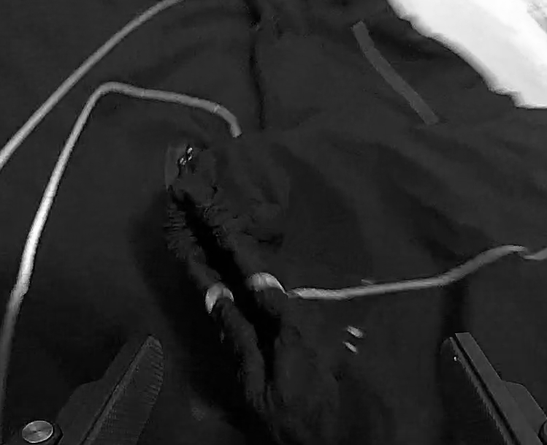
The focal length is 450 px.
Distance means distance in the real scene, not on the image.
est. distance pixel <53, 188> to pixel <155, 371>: 2.7 in
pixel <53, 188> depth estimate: 5.4 in
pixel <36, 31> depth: 6.1 in
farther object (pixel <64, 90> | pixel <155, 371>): pixel <64, 90>
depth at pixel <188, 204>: 6.0 in
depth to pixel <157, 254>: 5.8 in
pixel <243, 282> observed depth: 5.6 in
